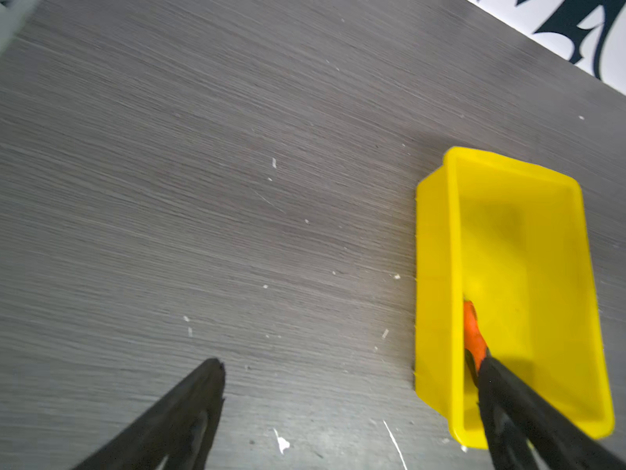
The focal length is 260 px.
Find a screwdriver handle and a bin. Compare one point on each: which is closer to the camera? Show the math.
Screwdriver handle: pixel (473, 329), depth: about 28.8 cm
Bin: pixel (436, 285), depth: about 24.9 cm
Comparison: 24.9 < 28.8
Answer: bin
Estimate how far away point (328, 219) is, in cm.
28.5
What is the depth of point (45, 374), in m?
0.19
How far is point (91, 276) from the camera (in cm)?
21.6
